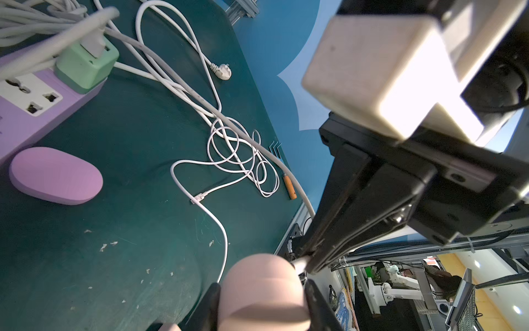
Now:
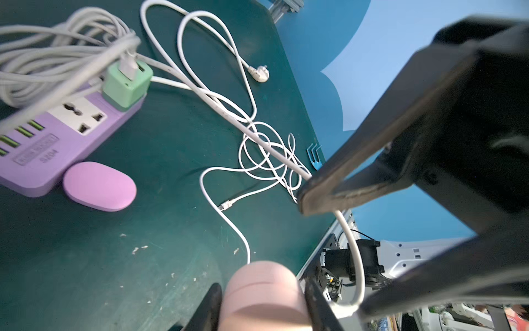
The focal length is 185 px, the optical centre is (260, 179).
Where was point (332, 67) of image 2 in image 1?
[287, 72]
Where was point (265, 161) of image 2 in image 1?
[233, 156]
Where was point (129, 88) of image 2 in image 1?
[94, 66]
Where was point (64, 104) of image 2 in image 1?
[6, 80]
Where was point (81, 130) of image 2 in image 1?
[30, 110]
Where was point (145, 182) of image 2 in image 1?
[110, 173]
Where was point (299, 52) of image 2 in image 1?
[256, 56]
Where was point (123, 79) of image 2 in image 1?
[86, 55]
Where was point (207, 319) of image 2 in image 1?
on the gripper
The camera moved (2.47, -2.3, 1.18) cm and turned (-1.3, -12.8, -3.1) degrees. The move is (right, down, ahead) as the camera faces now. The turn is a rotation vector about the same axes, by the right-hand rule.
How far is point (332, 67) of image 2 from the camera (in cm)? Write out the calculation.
In image 1: (287, 72)
Lens distortion: small, but non-square pixels can throw off triangulation
Depth ≈ 60.6 cm
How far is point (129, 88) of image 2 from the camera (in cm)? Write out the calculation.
In image 1: (94, 66)
Lens distortion: small, but non-square pixels can throw off triangulation
Depth ≈ 18.6 cm
